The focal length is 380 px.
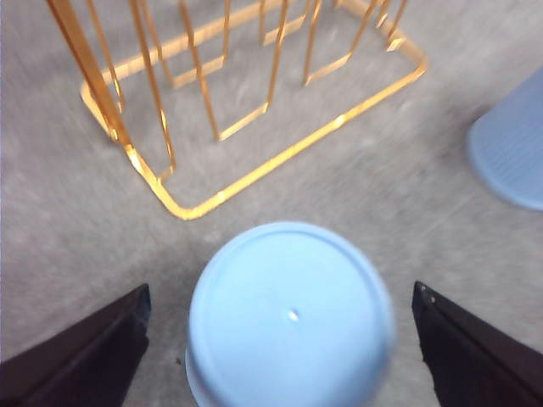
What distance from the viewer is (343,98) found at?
0.288 meters

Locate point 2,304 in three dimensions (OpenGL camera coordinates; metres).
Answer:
(-0.148, -0.054, -0.204)

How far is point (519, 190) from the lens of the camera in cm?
25.4

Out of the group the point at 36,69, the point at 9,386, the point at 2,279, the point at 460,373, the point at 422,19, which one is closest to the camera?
the point at 9,386

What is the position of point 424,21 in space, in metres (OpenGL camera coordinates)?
(0.122, 0.156, -0.334)

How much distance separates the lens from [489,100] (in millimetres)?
300

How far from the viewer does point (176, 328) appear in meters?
0.206

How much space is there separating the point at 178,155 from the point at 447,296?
188 millimetres

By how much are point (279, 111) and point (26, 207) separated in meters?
0.171

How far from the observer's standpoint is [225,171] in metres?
0.251

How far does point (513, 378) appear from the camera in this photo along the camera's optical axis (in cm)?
7.7

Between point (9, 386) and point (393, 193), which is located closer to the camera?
point (9, 386)

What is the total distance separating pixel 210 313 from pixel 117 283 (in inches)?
5.20

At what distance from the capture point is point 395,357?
0.209 meters

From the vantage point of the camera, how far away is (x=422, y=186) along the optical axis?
0.260 metres

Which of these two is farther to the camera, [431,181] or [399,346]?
[431,181]

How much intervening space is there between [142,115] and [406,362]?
8.87 inches

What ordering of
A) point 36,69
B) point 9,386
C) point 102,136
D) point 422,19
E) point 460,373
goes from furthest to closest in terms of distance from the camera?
point 422,19 → point 36,69 → point 102,136 → point 460,373 → point 9,386

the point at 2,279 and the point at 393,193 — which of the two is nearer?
the point at 2,279

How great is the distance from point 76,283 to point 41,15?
0.221 metres

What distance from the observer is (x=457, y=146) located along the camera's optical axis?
27.8cm

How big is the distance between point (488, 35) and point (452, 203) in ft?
0.575

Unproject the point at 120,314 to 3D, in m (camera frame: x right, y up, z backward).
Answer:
(-0.043, -0.029, -0.102)
